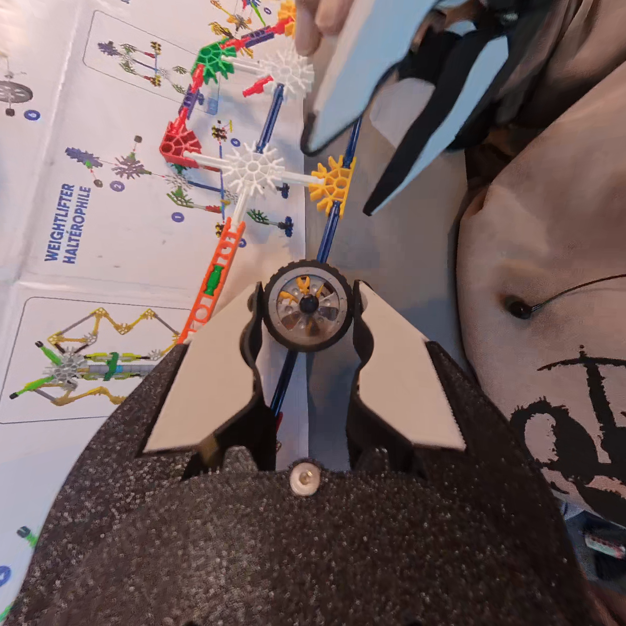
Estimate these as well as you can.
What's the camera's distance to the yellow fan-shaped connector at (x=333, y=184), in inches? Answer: Approx. 6.0 in.
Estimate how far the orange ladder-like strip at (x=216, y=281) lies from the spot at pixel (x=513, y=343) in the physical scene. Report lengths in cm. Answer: Approx. 21.4 cm.
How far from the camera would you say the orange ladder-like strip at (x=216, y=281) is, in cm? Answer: Approx. 13.9 cm.
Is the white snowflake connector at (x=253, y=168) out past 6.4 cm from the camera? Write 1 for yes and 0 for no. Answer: 1
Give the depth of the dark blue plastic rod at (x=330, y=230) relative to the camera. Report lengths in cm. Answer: Approx. 15.0 cm.
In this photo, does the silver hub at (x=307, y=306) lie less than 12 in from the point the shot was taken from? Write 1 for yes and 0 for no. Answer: 1
